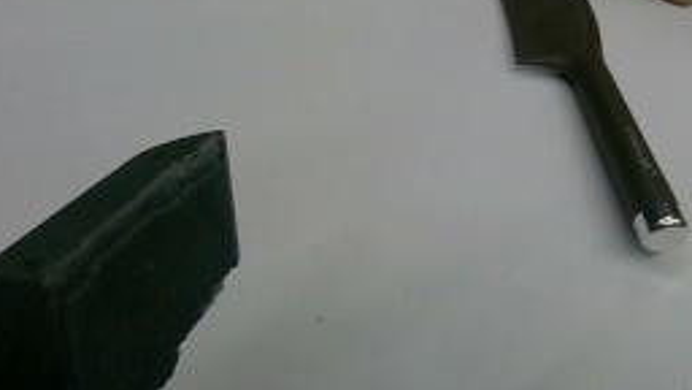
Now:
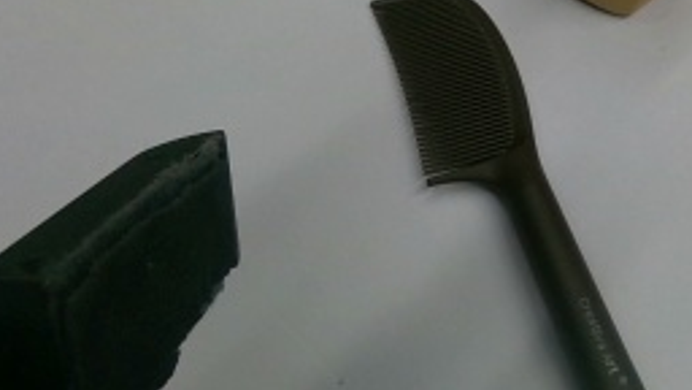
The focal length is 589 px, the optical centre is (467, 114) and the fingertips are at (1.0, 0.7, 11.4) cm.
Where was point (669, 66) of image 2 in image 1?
out of view
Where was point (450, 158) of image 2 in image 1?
[535, 47]
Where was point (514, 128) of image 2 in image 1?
[588, 41]
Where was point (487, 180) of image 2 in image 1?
[563, 67]
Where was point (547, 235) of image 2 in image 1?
[610, 109]
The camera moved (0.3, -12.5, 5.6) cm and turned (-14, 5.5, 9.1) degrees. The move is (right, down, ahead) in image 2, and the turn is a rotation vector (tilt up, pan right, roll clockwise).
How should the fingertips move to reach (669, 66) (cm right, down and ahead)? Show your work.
Same point in image 1: out of view, so can't triangulate
Estimated depth ≈ 27.8 cm
Right of the camera = (x - centre x) · depth / focal length = (669 - 467) · 27.8 / 589 = 9.5 cm
Down from the camera = (y - centre y) · depth / focal length = (66 - 114) · 27.8 / 589 = -2.3 cm
From the fingertips = (right, down, depth) - fingertips = (9.5, -2.3, 27.8) - (1.0, 0.7, 11.4) = (8.5, -3.0, 16.4) cm
Between the fingers? no
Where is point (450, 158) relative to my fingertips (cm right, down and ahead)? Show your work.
Same point in image 1: (535, 47)
Lens distortion: small
With the camera's turn undone = (535, 47) rotated by (14, -5.5, -9.1) degrees = (457, -111)
Disparity in y = -111 - 158 = -269 px
Pixels from centre = -111 - 114 = -225 px
Depth = (focal length · move down - pixels from centre · move ahead) / disparity = (589 · (-12.5) - (-225) · 5.6) / (-269) = (-7362.5 - (-1260)) / (-269) = -6102.5 / (-269) = 22.7 cm
Right of the camera = (x - centre x) · depth / focal length = (450 - 467) · 22.7 / 589 = -0.7 cm
Down from the camera = (y - centre y) · depth / focal length = (158 - 114) · 22.7 / 589 = 1.7 cm
From the fingertips = (right, down, depth) - fingertips = (-0.7, 1.7, 22.7) - (1.0, 0.7, 11.4) = (-1.7, 1.0, 11.3) cm
Between the fingers? no
